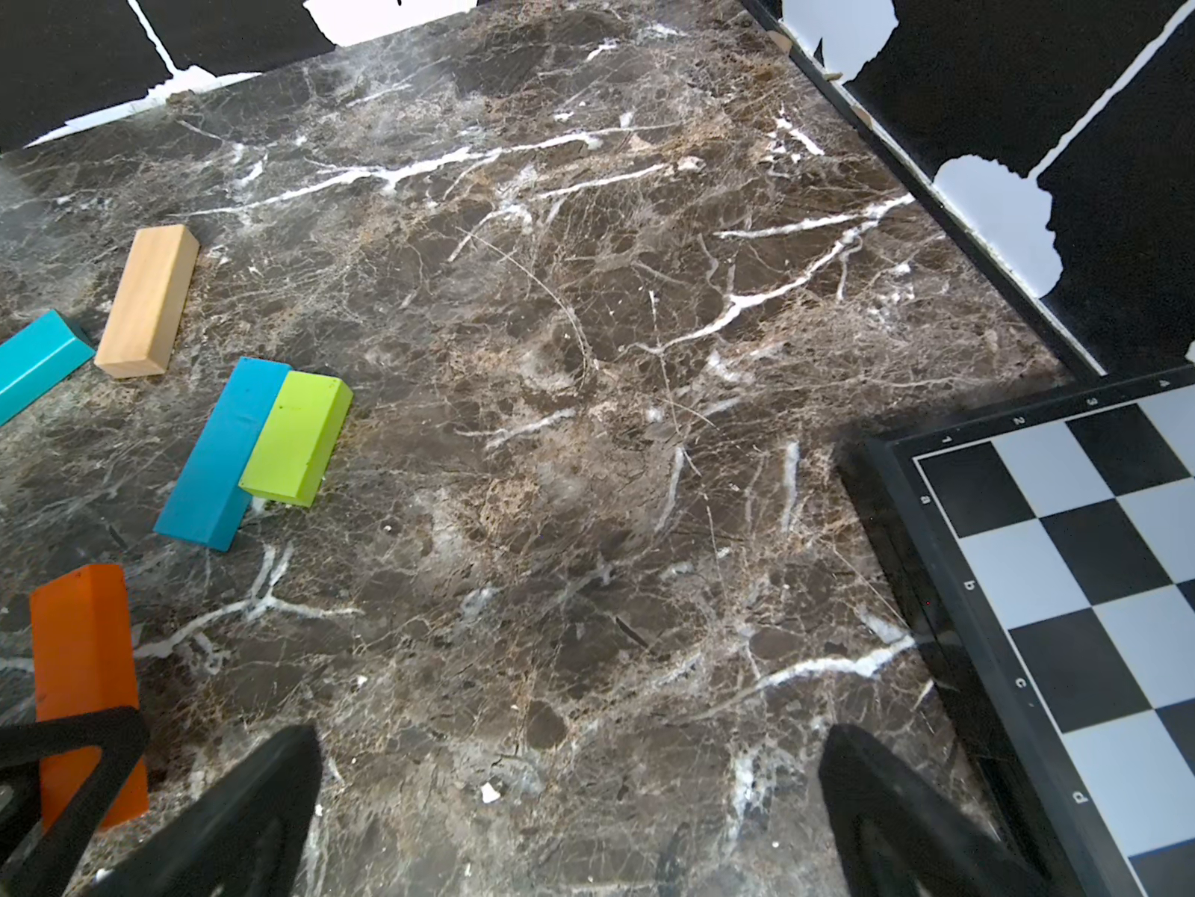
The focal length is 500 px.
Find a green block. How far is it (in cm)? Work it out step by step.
Location: (286, 465)
Endpoints: (272, 499), (323, 376)
Size in pixels = sqrt((323 - 272)^2 + (499 - 376)^2) = 133 px
Actual size: about 6.2 cm
Distance from the camera = focal length * actual size / size in pixels = 500 * 6.2 / 133 = 23.3 cm
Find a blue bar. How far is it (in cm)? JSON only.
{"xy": [207, 506], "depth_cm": 23.3}
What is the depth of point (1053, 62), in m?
0.272
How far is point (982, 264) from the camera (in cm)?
27.9
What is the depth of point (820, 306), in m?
0.271
